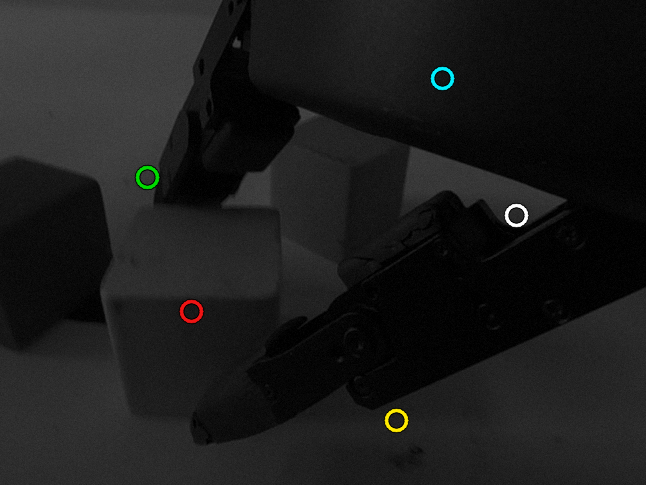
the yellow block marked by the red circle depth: 13.9cm
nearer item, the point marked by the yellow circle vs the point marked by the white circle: The point marked by the yellow circle
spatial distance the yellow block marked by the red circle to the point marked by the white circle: 18.1cm
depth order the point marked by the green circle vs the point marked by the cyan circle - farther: The point marked by the green circle
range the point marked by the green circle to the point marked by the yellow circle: 19.4cm
